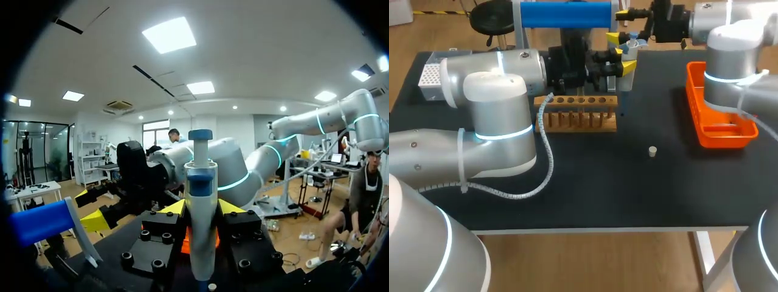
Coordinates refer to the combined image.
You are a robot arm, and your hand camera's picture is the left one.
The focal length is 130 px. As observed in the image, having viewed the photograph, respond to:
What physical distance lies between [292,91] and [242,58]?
197.0cm

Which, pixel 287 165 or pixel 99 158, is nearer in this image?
pixel 287 165

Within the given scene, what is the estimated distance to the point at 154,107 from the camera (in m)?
3.972

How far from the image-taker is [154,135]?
5.919 m

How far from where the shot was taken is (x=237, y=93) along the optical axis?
10.668 ft

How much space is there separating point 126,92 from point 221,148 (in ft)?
11.283

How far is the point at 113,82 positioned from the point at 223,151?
3017mm

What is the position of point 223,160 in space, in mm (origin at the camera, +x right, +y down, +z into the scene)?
(45, 16, 256)

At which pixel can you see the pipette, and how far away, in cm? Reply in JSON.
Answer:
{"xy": [200, 201], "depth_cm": 9.2}

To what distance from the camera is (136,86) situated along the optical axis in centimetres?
244.5

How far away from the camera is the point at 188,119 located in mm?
5532

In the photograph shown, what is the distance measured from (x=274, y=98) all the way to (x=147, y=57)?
3.561 metres

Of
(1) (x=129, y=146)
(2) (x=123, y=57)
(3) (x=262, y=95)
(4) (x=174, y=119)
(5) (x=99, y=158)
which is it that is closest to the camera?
(1) (x=129, y=146)

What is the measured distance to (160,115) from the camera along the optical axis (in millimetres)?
4932

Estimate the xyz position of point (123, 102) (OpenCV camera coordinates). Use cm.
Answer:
(-236.3, -152.5, 323.0)

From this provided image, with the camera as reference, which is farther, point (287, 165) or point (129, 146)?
point (287, 165)

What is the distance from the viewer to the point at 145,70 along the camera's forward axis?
1.903m

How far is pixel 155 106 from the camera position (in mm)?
3960
